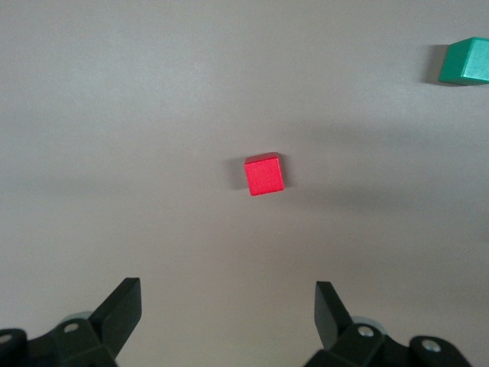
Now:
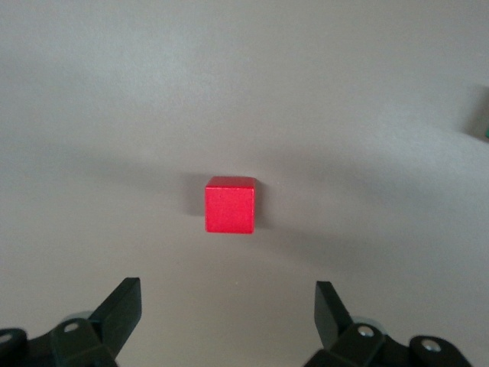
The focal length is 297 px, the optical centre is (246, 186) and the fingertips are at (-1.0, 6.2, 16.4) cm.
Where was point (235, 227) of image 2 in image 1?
[271, 187]
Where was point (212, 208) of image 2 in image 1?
[251, 178]
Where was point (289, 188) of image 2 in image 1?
[302, 153]
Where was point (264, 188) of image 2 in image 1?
[285, 157]
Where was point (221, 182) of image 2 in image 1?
[254, 159]
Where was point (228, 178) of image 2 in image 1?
[257, 156]
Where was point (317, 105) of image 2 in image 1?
[309, 87]
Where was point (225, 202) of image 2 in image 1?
[259, 172]
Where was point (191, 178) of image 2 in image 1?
[231, 163]
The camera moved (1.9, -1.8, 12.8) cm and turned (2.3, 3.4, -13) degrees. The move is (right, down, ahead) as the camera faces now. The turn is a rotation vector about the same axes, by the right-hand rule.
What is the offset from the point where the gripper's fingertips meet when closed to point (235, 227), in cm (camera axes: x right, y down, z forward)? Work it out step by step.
Same point in image 1: (271, 187)
Lens distortion: small
With the camera's turn undone = (271, 187) rotated by (-2.3, -3.4, 13) degrees = (251, 202)
Disparity in y = 202 - 227 = -25 px
Pixels from centre = 202 - 186 = 16 px
Depth = (focal length × move down - pixels from centre × move ahead) / disparity = (297 × (-1.8) - 16 × 12.8) / (-25) = (-534.6 - 204.8) / (-25) = -739.4 / (-25) = 29.6 cm
Right of the camera = (x - centre x) × depth / focal length = (235 - 246) × 29.6 / 297 = -1.1 cm
Down from the camera = (y - centre y) × depth / focal length = (227 - 186) × 29.6 / 297 = 4.1 cm
From the fingertips = (right, down, depth) - fingertips = (-1.1, 4.1, 29.6) - (-1.0, 6.2, 16.4) = (-0.1, -2.1, 13.2) cm
Would closing now pinch that exact spot? no
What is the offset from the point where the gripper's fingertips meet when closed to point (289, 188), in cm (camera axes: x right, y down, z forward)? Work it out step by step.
Same point in image 1: (302, 153)
Lens distortion: small
With the camera's turn undone = (302, 153) rotated by (-2.3, -3.4, 13) degrees = (288, 176)
Disparity in y = 176 - 188 = -12 px
Pixels from centre = 176 - 186 = -10 px
Depth = (focal length × move down - pixels from centre × move ahead) / disparity = (297 × (-1.8) - (-10) × 12.8) / (-12) = (-534.6 - (-128)) / (-12) = -406.6 / (-12) = 33.9 cm
Right of the camera = (x - centre x) × depth / focal length = (289 - 246) × 33.9 / 297 = 4.9 cm
Down from the camera = (y - centre y) × depth / focal length = (188 - 186) × 33.9 / 297 = 0.2 cm
From the fingertips = (right, down, depth) - fingertips = (4.9, 0.2, 33.9) - (-1.0, 6.2, 16.4) = (5.9, -6.0, 17.5) cm
Would closing now pinch that exact spot? no
